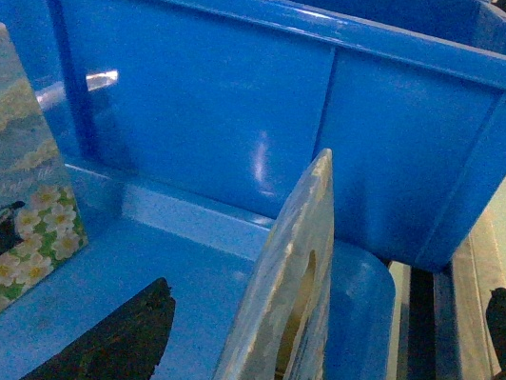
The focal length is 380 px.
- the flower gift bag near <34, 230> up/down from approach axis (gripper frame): Down 6.5 cm.
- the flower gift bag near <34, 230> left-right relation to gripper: Left.
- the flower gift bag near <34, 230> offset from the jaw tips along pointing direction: 12.4 cm.
